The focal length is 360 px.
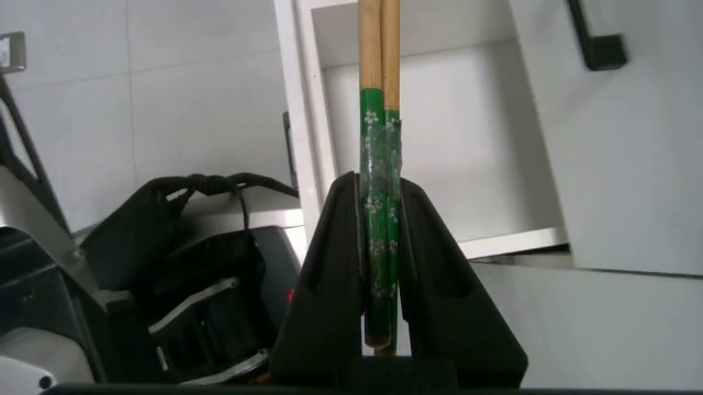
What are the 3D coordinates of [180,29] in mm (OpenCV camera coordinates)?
(-478, -475, 1017)

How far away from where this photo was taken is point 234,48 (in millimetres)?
993

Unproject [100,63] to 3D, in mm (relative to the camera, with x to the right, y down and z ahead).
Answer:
(-708, -380, 1020)

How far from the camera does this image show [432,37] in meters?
0.491

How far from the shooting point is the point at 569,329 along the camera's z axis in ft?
1.169

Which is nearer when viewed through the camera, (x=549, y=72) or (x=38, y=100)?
(x=549, y=72)

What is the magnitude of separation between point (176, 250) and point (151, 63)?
618 mm

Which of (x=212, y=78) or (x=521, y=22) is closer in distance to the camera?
(x=521, y=22)

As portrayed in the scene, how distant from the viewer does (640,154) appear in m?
0.235

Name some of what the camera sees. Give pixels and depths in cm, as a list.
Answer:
- chopsticks (374,66): 11.4 cm

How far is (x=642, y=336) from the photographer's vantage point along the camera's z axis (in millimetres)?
261

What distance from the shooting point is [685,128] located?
0.202m

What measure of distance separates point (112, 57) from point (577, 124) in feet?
3.858

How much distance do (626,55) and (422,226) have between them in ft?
0.753

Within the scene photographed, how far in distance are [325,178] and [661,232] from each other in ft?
0.904

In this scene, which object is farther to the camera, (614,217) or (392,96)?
(614,217)

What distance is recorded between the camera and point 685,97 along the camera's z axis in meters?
0.199

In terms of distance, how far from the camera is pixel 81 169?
0.976m
